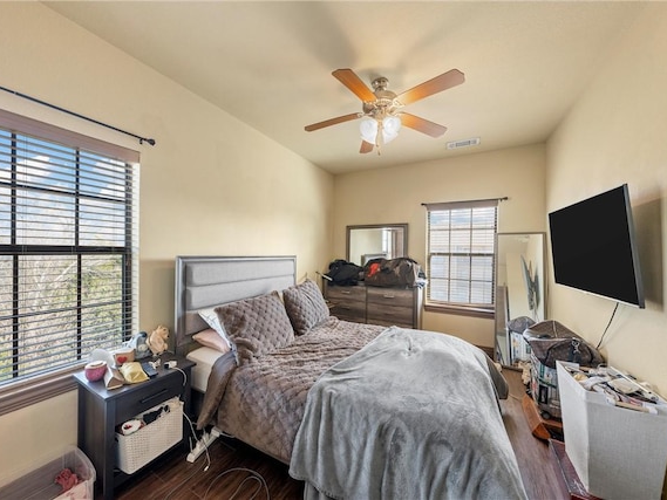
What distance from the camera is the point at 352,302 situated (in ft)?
12.8

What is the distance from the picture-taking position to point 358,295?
3.86 m

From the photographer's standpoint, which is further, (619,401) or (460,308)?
(460,308)

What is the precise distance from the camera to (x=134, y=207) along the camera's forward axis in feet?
6.38

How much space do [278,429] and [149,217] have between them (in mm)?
1746

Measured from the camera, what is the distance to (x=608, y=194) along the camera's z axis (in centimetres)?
166

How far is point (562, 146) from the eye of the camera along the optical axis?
2888 millimetres

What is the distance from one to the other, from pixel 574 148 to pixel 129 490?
13.9ft

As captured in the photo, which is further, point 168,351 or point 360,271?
point 360,271

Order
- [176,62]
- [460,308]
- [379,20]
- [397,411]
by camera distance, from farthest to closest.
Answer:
[460,308] → [176,62] → [379,20] → [397,411]

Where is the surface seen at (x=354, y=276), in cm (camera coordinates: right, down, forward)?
(30, 40, 401)

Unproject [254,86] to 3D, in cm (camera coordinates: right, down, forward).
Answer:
(-65, -135, 221)

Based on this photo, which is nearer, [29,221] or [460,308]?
[29,221]

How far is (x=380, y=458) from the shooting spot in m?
1.28

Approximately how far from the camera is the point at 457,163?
3879mm

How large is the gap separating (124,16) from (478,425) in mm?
2880

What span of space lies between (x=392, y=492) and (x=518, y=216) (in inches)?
138

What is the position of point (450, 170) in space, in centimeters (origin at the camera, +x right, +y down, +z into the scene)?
(164, -112, 392)

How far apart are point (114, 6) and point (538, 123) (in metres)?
3.68

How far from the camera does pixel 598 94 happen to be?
2140mm

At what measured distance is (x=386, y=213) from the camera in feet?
14.2

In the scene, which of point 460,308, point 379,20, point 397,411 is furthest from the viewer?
point 460,308

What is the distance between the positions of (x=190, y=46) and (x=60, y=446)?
2630 mm
